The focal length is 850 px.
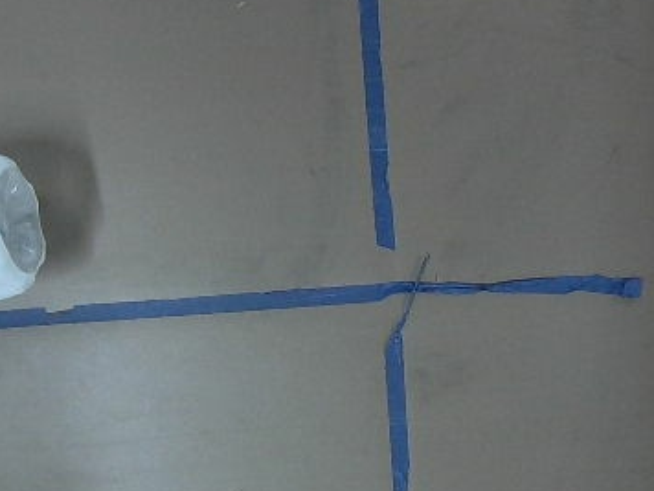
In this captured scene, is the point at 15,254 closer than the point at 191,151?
Yes

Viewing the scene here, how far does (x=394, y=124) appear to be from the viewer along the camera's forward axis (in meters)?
0.455

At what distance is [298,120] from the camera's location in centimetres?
45.7

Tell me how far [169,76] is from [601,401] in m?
0.293

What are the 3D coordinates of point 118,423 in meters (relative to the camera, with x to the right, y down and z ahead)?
(-0.117, 0.100, 0.479)

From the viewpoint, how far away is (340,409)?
1.546ft

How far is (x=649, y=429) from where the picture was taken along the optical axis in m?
0.464

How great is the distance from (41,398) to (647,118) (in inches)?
14.32

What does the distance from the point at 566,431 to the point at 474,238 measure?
11.9 centimetres

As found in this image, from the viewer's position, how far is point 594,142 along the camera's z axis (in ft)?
1.477

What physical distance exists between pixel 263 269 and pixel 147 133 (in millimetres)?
96

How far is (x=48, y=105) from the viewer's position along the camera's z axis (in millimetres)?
464

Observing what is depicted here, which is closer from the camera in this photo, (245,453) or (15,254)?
(15,254)

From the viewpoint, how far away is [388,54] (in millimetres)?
451

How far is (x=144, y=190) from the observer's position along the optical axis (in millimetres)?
465

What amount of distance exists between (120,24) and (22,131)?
78 mm

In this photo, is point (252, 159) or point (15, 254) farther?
point (252, 159)

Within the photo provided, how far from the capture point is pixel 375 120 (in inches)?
17.92

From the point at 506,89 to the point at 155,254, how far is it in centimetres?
20.8

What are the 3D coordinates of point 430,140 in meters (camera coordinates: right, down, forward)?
(0.055, -0.056, 0.455)

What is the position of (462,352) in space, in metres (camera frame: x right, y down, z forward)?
(0.074, 0.058, 0.465)
